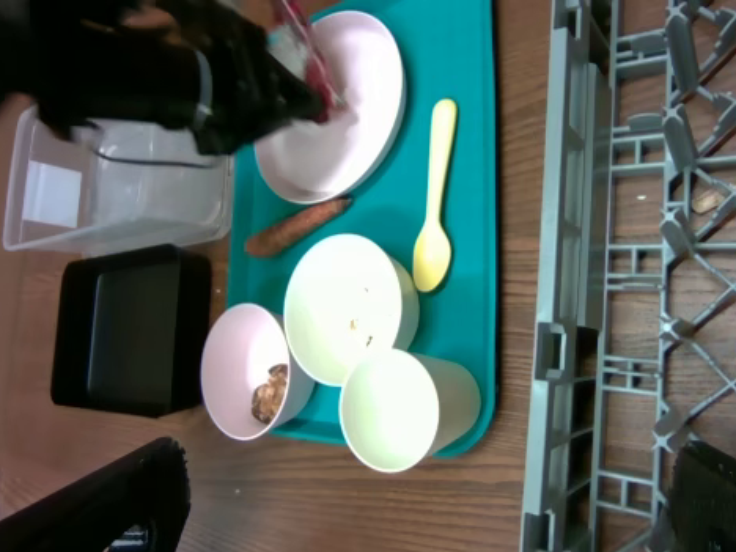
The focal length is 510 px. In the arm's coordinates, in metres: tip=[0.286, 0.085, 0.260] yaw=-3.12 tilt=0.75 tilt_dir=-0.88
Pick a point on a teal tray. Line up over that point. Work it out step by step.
Teal tray: pixel (441, 29)
Going straight down, the gripper lands at: (638, 388)
Gap right in the picture ≈ -0.146 m
Gap up in the picture ≈ 0.298 m
Picture right, in the arm's axes = (cos(yaw), sin(yaw)) = (cos(-3.12), sin(-3.12)) = (-1.000, -0.022)
Picture up, in the arm's axes = (-sin(yaw), cos(yaw)) = (0.022, -1.000)
Move = gap right × picture right + gap up × picture up = -0.146 × (-1.000, -0.022) + 0.298 × (0.022, -1.000) = (0.153, -0.295) m
Goal = tip + move = (0.286, 0.085) + (0.153, -0.295) = (0.439, -0.210) m
Distance to move = √(0.153² + (-0.295)²) = 0.332 m
Lined up to begin with (within 0.02 m)? 0.332 ≥ 0.02, so no
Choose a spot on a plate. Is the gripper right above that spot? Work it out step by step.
Plate: pixel (318, 158)
Going straight down, the gripper lands at: (638, 388)
Gap right in the picture ≈ -0.281 m
Gap up in the picture ≈ 0.207 m
Picture right, in the arm's axes = (cos(yaw), sin(yaw)) = (cos(-3.12), sin(-3.12)) = (-1.000, -0.022)
Picture up, in the arm's axes = (-sin(yaw), cos(yaw)) = (0.022, -1.000)
Move = gap right × picture right + gap up × picture up = -0.281 × (-1.000, -0.022) + 0.207 × (0.022, -1.000) = (0.286, -0.201) m
Goal = tip + move = (0.286, 0.085) + (0.286, -0.201) = (0.572, -0.116) m
Distance to move = √(0.286² + (-0.201)²) = 0.350 m
Lined up (within 0.02 m)? 0.350 ≥ 0.02, so no
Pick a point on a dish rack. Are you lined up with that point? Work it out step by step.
Dish rack: pixel (632, 170)
Going straight down, the gripper lands at: (638, 388)
Gap right in the picture ≈ 0.004 m
Gap up in the picture ≈ 0.139 m
Picture right, in the arm's axes = (cos(yaw), sin(yaw)) = (cos(-3.12), sin(-3.12)) = (-1.000, -0.022)
Picture up, in the arm's axes = (-sin(yaw), cos(yaw)) = (0.022, -1.000)
Move = gap right × picture right + gap up × picture up = 0.004 × (-1.000, -0.022) + 0.139 × (0.022, -1.000) = (-0.001, -0.139) m
Goal = tip + move = (0.286, 0.085) + (-0.001, -0.139) = (0.285, -0.054) m
Distance to move = √((-0.001)² + (-0.139)²) = 0.139 m
Lined up (within 0.02 m)? 0.139 ≥ 0.02, so no
